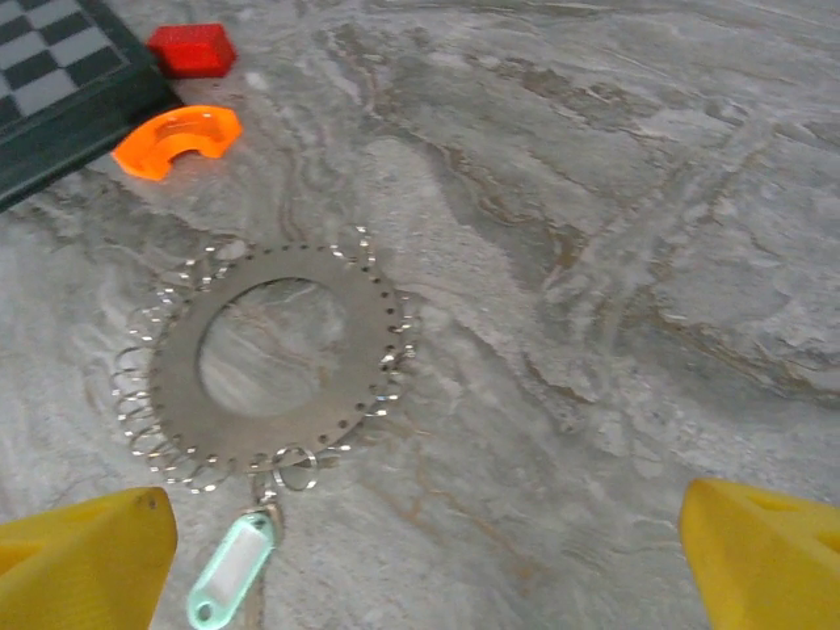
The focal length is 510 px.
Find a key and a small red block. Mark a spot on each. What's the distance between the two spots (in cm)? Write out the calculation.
Key: at (230, 571), depth ≈ 22.0 cm
Small red block: at (192, 49), depth ≈ 40.3 cm
Offset in the image plane ≈ 33.8 cm
Depth offset = 40.3 − 22.0 = 18.3 cm
Straight-line distance = √(offset in the image plane² + depth offset²) = √(33.8² + 18.3²) = 38.4 cm
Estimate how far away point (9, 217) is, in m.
0.368
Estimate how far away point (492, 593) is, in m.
0.202
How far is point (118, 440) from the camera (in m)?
0.262
